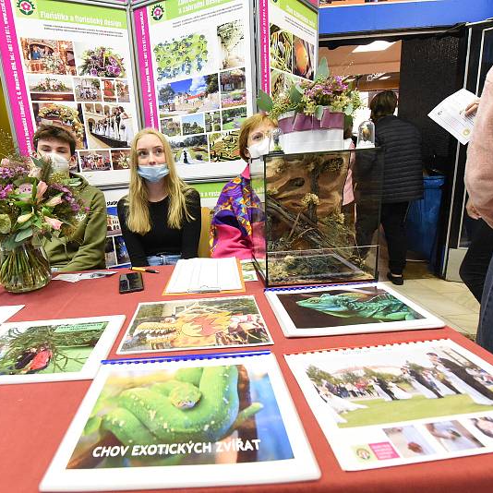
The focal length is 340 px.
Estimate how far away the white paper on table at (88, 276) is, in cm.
138.9
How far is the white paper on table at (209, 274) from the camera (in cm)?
124.8
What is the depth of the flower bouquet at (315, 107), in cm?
99.9
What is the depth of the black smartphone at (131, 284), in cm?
119.5
